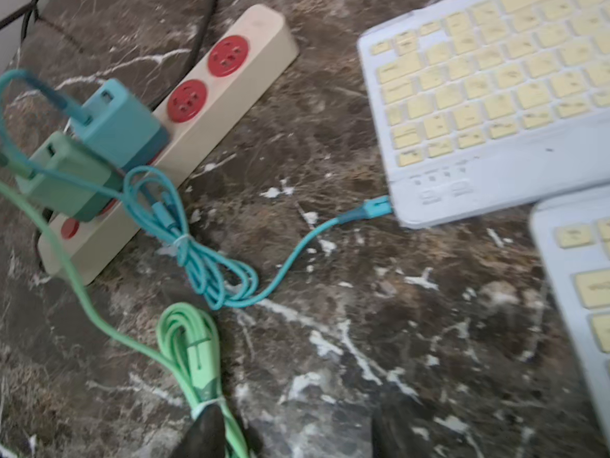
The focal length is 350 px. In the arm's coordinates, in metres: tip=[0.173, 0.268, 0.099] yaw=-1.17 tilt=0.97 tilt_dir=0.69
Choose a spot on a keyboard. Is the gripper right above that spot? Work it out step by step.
Keyboard: pixel (555, 47)
Where the gripper would land: (369, 412)
Error right in the image ≈ 0.122 m
Error up in the image ≈ 0.175 m
Image right, in the arm's axes = (cos(yaw), sin(yaw)) = (cos(-1.17), sin(-1.17)) = (0.390, -0.921)
Image up, in the arm's axes = (-sin(yaw), cos(yaw)) = (0.921, 0.390)
Move = error right × image right + error up × image up = 0.122 × (0.390, -0.921) + 0.175 × (0.921, 0.390) = (0.209, -0.044) m
Goal = tip + move = (0.173, 0.268) + (0.209, -0.044) = (0.382, 0.224) m
Distance to move = √(0.209² + (-0.044)²) = 0.214 m
Lined up (within 0.02 m)? 0.214 ≥ 0.02, so no
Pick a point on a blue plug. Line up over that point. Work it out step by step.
Blue plug: pixel (376, 207)
Where the gripper would land: (369, 412)
Error right in the image ≈ 0.014 m
Error up in the image ≈ 0.099 m
Image right, in the arm's axes = (cos(yaw), sin(yaw)) = (cos(-1.17), sin(-1.17)) = (0.390, -0.921)
Image up, in the arm's axes = (-sin(yaw), cos(yaw)) = (0.921, 0.390)
Move = error right × image right + error up × image up = 0.014 × (0.390, -0.921) + 0.099 × (0.921, 0.390) = (0.097, 0.026) m
Goal = tip + move = (0.173, 0.268) + (0.097, 0.026) = (0.270, 0.294) m
Distance to move = √(0.097² + 0.026²) = 0.100 m
Lined up to begin with (within 0.02 m)? 0.100 ≥ 0.02, so no
